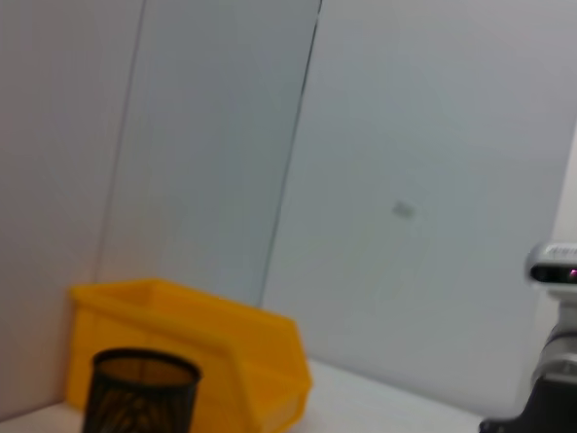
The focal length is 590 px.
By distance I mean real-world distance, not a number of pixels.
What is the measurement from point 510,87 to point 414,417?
1.570 ft

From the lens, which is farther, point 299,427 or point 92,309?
point 299,427

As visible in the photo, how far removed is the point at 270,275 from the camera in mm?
979

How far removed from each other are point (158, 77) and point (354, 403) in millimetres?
478

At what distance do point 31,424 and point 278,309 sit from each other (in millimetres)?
490

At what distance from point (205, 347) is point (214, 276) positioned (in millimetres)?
322

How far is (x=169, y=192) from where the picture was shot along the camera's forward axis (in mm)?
692

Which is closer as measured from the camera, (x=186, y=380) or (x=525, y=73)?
(x=186, y=380)

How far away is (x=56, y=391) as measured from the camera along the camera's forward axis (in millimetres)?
587

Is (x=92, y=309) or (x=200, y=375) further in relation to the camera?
(x=92, y=309)

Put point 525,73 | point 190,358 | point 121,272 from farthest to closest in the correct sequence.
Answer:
point 525,73 → point 121,272 → point 190,358

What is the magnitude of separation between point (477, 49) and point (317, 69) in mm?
241

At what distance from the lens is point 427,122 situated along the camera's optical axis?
89.7 centimetres

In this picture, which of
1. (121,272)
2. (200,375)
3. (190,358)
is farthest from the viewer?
(121,272)

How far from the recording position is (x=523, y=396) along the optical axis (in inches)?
33.15

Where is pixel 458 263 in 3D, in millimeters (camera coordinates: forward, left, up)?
(877, -249, -69)

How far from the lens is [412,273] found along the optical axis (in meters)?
0.899

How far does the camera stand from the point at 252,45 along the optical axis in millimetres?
797

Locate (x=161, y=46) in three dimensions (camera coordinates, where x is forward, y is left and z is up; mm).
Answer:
(627, 134, 180)

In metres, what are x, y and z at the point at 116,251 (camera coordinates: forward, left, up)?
(0.627, 0.183, -0.037)

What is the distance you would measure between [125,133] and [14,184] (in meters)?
0.139

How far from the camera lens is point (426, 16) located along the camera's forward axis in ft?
2.964

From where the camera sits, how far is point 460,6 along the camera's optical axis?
887 mm
